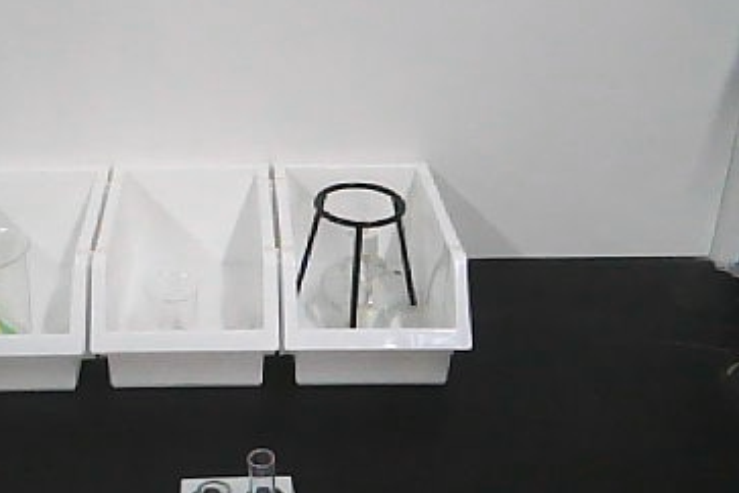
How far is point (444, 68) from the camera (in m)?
0.965
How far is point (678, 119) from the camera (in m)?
1.007
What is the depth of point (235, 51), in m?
0.956
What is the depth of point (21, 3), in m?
0.926
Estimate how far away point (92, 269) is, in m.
0.829
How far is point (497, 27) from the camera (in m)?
0.950
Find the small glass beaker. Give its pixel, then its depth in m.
(169, 296), 0.957 m
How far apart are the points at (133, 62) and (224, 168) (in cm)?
13.9
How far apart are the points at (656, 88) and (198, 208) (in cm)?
46.9
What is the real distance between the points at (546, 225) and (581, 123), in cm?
11.4
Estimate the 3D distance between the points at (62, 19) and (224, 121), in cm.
18.3
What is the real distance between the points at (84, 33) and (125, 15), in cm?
4.2
